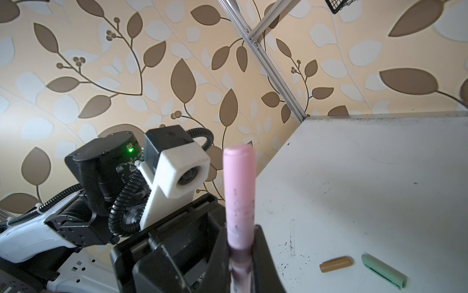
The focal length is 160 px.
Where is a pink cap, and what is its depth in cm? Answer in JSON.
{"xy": [239, 163], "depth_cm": 6.3}
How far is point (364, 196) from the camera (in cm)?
36.9
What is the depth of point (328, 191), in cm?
43.8
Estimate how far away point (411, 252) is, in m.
0.26
